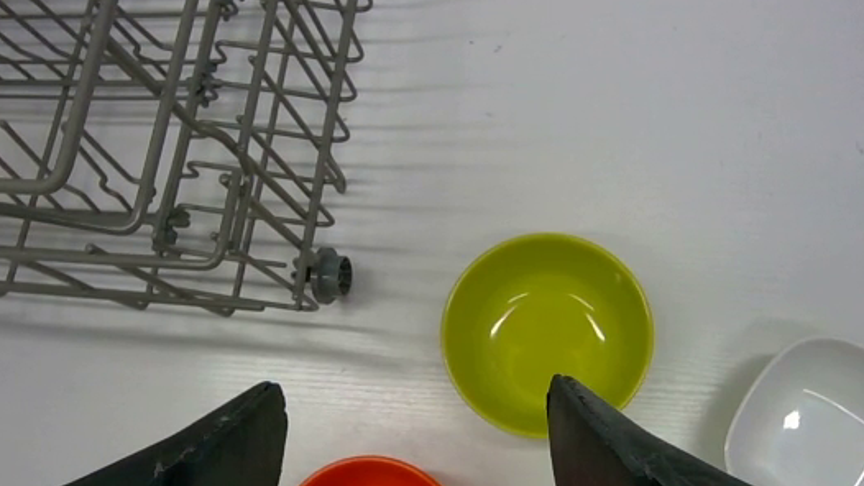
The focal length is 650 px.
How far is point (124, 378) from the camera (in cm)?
44.2
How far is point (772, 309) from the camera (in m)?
0.38
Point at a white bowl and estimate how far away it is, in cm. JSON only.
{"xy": [838, 430], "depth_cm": 34.9}
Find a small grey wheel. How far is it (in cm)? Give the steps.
Location: (330, 270)
Opposite edges: (330, 248), (330, 302)
Size in the image = 302 − 248 = 54 px
Physical size ≈ 3.3 cm
Depth = focal length × physical size / size in the image = 650 × 3.3 / 54 = 39.7 cm
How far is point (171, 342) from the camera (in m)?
0.44
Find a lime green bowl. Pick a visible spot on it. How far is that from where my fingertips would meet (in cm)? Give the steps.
Where the fingertips would meet: at (415, 395), depth ≈ 14.9 cm
Lime green bowl: at (546, 306), depth ≈ 39.1 cm
Ahead = object depth − fingertip depth = 39.1 − 14.9 = 24.2 cm
Right of the fingertips ≈ 7.0 cm
Down from the fingertips ≈ -2.3 cm
Distance = √(ahead² + right² + down²) = √(24.2² + 7.0² + (-2.3)²) = 25.3 cm
